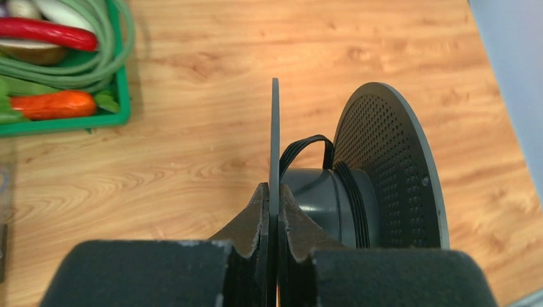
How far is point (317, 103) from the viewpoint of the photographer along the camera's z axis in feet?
1.679

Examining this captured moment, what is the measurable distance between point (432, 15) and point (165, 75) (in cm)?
60.8

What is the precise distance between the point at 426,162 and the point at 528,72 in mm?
772

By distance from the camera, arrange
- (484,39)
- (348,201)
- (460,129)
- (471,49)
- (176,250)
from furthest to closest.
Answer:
1. (484,39)
2. (471,49)
3. (460,129)
4. (348,201)
5. (176,250)

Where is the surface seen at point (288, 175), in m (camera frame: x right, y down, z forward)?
(0.008, 0.013, 0.186)

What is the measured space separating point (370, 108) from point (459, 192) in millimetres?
508

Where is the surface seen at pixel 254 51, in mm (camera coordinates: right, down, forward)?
(-40, -189, 498)

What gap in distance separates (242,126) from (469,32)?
1.991ft

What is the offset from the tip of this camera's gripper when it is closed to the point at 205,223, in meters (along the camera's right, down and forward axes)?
(-0.106, 0.086, 0.272)

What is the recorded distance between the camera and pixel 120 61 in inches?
14.22

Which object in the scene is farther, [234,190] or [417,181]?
[234,190]

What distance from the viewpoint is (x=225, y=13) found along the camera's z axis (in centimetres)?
49.7

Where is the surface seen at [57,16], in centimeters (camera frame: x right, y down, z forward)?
(-29.0, -18.5, 36.3)

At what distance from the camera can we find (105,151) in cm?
40.3

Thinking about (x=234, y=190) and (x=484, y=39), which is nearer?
(x=234, y=190)

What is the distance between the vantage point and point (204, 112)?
17.83 inches

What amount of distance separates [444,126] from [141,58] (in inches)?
23.49

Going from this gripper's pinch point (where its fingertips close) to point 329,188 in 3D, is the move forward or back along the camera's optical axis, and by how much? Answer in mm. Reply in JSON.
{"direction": "forward", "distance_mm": 26}

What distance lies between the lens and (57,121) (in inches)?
13.34

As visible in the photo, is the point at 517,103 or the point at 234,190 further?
the point at 517,103

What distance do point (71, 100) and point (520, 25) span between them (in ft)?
2.997

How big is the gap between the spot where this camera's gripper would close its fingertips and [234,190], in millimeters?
302

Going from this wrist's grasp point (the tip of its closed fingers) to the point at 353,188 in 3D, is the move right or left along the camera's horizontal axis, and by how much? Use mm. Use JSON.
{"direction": "right", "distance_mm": 49}

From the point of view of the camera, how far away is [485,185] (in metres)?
0.581

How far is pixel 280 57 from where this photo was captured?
510 mm

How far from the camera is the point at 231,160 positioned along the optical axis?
450 millimetres

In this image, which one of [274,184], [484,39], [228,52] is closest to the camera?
[274,184]
